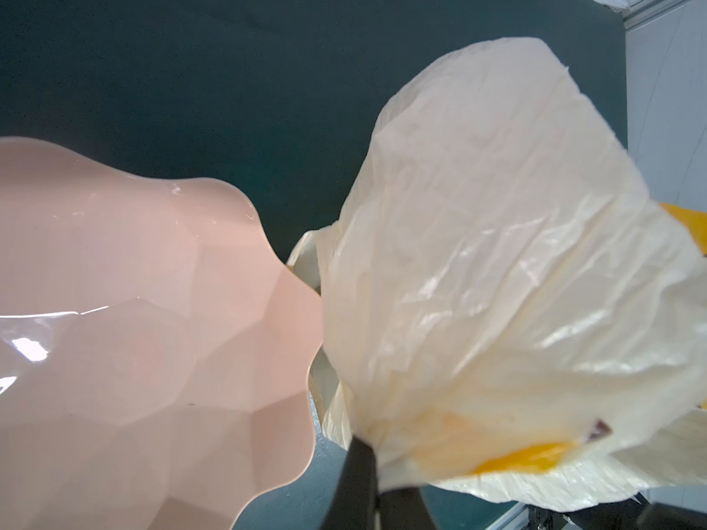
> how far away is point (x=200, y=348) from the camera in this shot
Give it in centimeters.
About 23.5 cm.
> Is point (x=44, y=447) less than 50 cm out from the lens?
yep
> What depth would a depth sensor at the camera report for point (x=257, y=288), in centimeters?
It's roughly 22.5 cm from the lens.
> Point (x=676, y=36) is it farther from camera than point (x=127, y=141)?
yep
